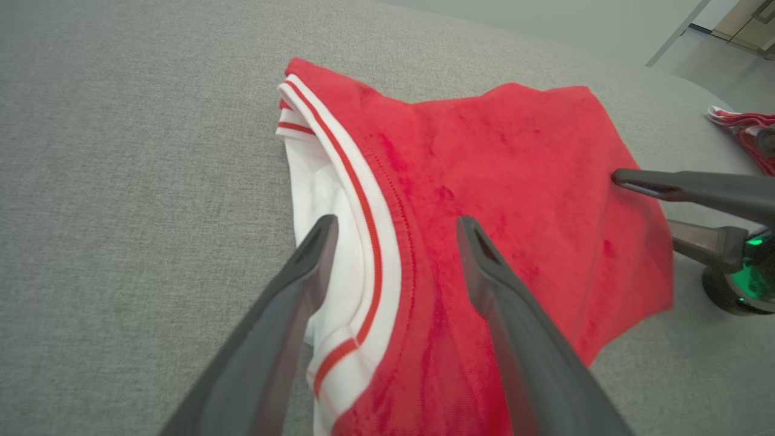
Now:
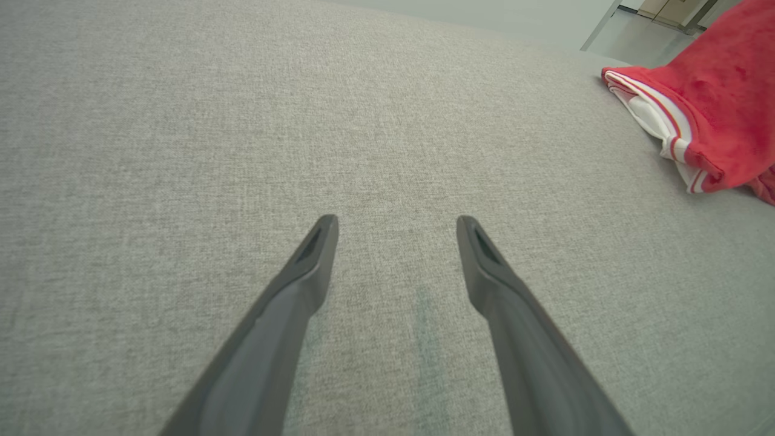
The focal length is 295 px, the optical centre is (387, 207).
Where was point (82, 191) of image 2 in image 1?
[257, 136]
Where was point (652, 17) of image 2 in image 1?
[728, 38]
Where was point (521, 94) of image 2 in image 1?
hidden
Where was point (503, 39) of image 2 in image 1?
[570, 50]
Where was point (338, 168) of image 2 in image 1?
hidden
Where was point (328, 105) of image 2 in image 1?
[424, 95]
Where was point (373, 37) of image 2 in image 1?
[456, 42]
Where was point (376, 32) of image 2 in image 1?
[458, 38]
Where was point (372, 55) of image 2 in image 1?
[456, 57]
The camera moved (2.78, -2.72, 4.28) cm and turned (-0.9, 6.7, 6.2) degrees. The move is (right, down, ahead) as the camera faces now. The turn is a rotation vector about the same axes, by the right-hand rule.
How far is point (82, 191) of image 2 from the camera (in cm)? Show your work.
Same point in image 1: (257, 136)
Lens distortion: too large to triangulate
Depth ~ 11.5 cm
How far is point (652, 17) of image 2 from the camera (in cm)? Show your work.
Same point in image 1: (728, 38)
Lens distortion: too large to triangulate
Depth ~ 249.5 cm
